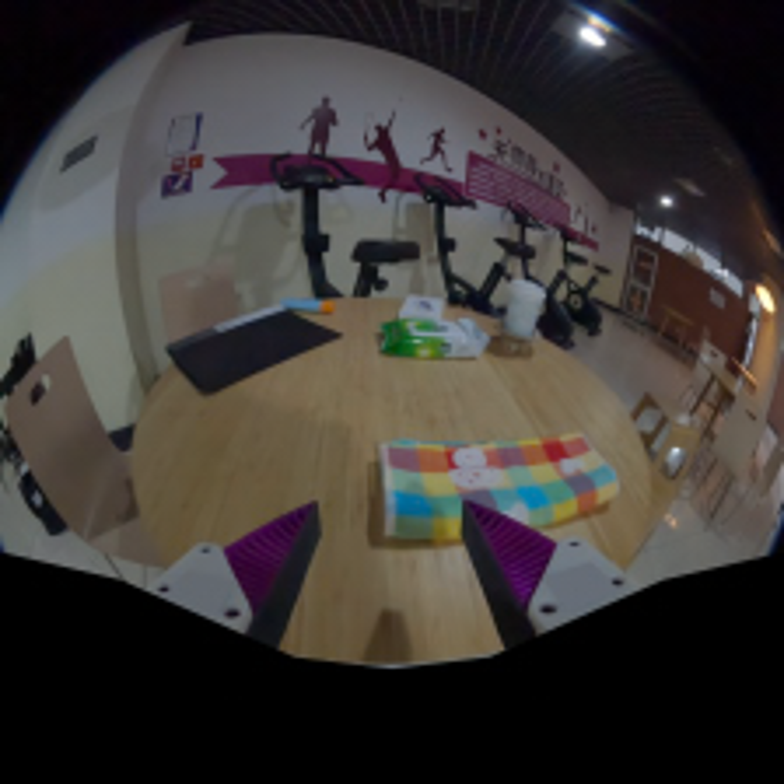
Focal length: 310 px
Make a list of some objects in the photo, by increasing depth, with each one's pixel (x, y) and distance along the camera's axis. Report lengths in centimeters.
colorful checkered towel: [554, 481], 30.6 cm
black mat: [211, 358], 49.5 cm
green white wipes package: [404, 337], 58.0 cm
white plastic cup: [526, 299], 59.6 cm
wooden chair: [190, 299], 108.7 cm
black exercise bike: [320, 173], 136.6 cm
black exercise bike: [460, 292], 225.0 cm
black exercise bike: [554, 323], 303.9 cm
black exercise bike: [579, 306], 385.9 cm

